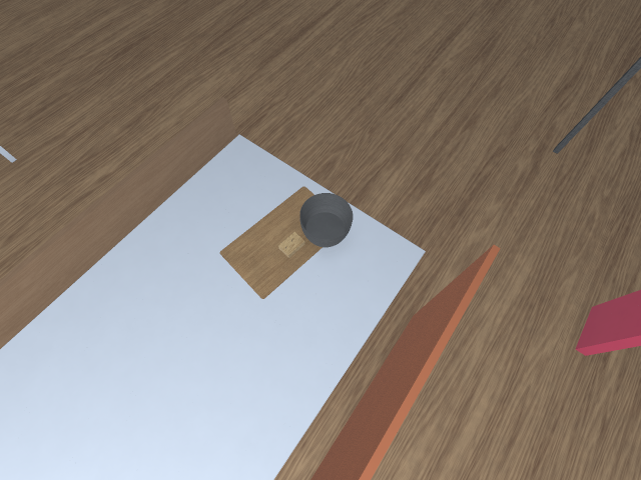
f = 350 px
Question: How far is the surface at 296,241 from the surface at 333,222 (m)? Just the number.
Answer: 0.149

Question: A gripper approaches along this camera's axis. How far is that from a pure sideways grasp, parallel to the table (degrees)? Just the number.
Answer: 64

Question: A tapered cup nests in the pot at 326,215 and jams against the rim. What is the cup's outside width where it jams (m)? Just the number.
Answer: 0.169

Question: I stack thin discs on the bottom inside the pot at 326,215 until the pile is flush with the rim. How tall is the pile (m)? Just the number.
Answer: 0.098

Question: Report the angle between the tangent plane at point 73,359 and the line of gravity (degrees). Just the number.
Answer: 90

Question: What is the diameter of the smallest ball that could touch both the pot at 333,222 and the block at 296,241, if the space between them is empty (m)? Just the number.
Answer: 0.012

